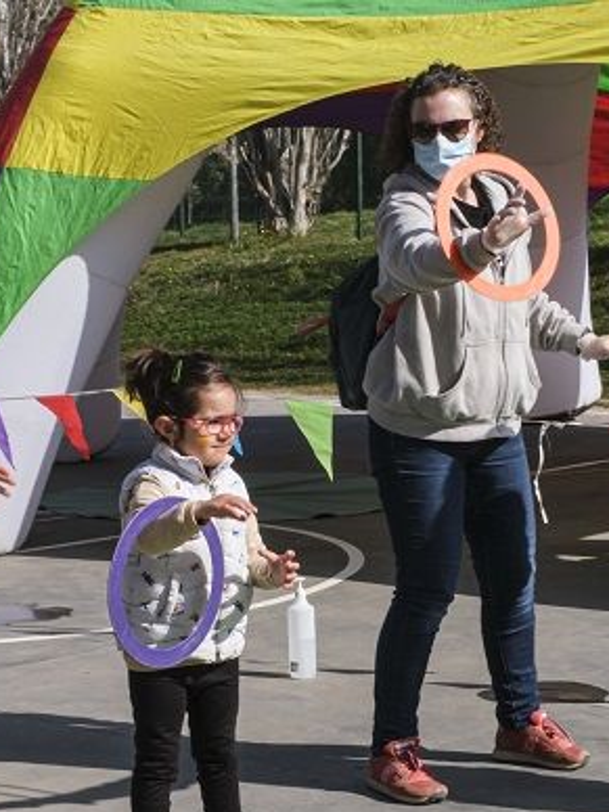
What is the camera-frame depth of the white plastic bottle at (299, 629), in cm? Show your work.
Edge pixels: (300, 579), (303, 679)
Real span across the view ≈ 34.5 cm
Span in the image = √((303 - 300)² + (679 - 579)²) = 100 px
Focal length ≈ 2230 px
Distance = focal length × real span / span in the image = 2230 × 34.5 / 100 = 769.4 cm
